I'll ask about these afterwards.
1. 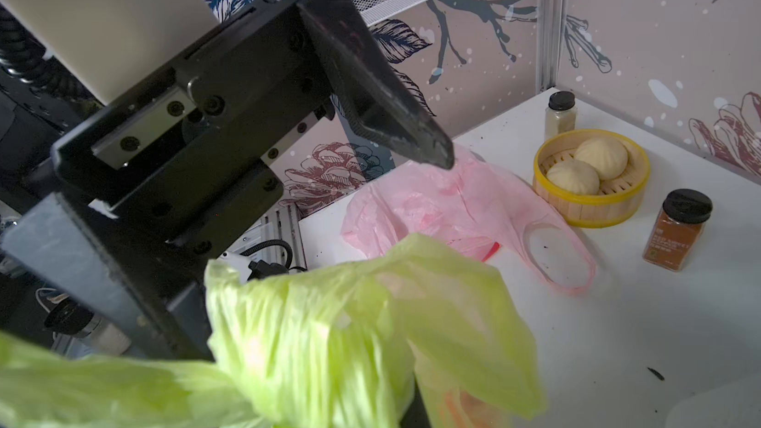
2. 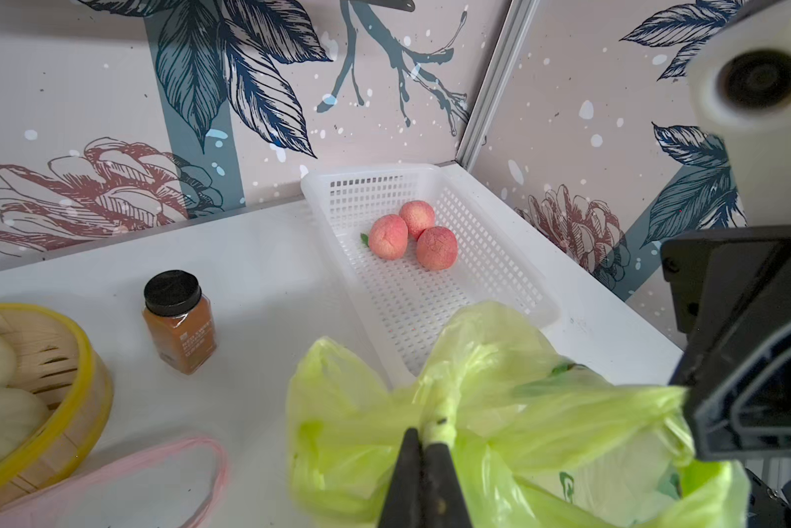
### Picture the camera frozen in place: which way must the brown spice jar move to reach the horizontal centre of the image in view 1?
left

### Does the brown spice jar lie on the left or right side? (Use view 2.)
left

